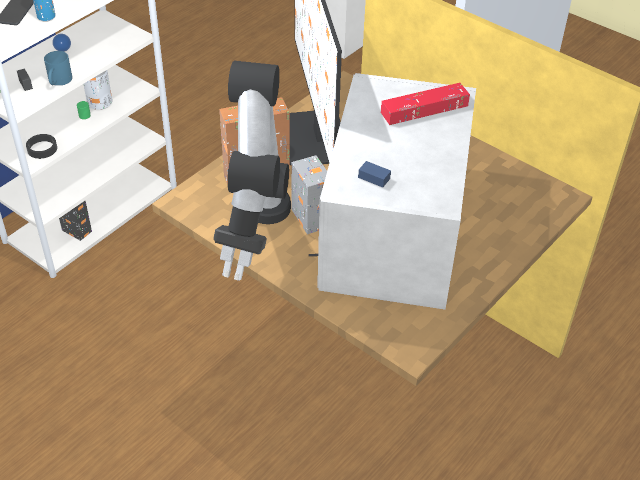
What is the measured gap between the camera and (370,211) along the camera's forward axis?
2025mm

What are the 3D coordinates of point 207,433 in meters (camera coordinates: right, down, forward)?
(-0.331, 0.570, 2.848)

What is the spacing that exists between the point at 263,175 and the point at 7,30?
4.048 ft

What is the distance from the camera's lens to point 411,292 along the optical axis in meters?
2.177

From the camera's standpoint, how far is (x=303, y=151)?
8.404ft

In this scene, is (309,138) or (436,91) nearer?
(436,91)

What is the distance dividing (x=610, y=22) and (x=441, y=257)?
2.730 meters

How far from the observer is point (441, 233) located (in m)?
2.032

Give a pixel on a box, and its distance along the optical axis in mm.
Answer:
[307, 191], 2258 mm

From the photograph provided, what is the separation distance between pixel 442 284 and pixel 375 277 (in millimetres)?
150

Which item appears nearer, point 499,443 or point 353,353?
point 499,443

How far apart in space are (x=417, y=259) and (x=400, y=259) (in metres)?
0.037

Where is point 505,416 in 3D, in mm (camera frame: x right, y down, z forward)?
(558, 531, 2910)

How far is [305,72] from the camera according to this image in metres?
2.591

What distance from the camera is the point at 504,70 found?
8.441ft

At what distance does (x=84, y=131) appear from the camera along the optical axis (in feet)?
10.231

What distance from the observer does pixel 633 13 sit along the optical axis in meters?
4.284

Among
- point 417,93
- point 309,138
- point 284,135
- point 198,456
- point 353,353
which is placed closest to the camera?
point 417,93
